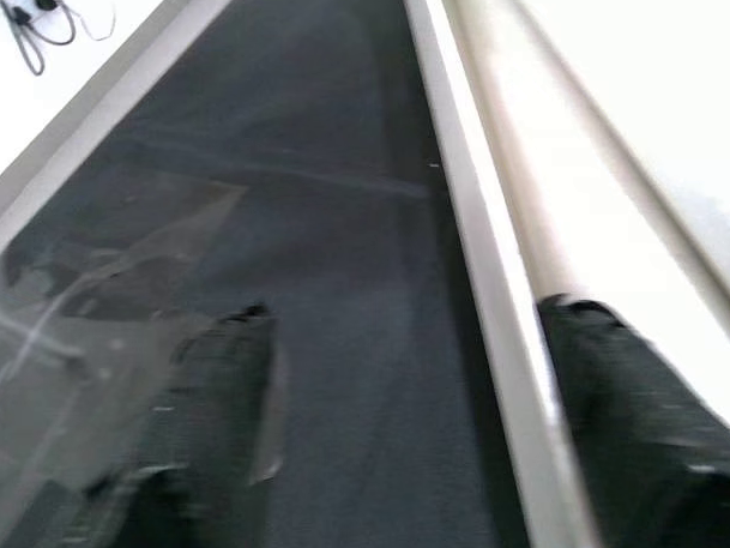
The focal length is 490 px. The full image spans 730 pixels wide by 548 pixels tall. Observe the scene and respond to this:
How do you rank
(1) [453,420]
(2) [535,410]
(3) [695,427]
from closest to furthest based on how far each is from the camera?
(3) [695,427], (2) [535,410], (1) [453,420]

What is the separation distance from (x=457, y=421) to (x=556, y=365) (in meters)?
0.042

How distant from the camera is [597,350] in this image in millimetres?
77

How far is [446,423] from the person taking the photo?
121mm

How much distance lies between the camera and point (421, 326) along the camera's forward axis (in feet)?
0.450

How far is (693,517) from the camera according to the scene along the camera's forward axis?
2.42 inches

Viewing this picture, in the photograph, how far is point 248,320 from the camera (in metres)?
0.089

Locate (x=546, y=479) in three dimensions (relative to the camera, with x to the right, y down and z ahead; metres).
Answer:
(0.030, 0.034, 0.082)

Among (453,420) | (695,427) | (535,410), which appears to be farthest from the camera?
(453,420)

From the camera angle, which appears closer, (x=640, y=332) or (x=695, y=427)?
(x=695, y=427)

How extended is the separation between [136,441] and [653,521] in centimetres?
6.8

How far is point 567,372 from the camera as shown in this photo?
8.3 cm

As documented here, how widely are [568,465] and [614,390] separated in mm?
17

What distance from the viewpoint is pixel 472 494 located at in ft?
0.367

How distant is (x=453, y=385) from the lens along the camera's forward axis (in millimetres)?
125

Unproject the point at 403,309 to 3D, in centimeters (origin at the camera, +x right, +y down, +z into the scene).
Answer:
(1.1, 1.1, 14.3)

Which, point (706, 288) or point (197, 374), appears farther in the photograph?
point (706, 288)

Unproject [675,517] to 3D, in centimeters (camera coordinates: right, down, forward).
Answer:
(3.9, 3.0, 6.2)

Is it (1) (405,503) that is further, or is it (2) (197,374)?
(1) (405,503)

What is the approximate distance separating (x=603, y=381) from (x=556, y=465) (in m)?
0.018

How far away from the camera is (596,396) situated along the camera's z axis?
0.246ft
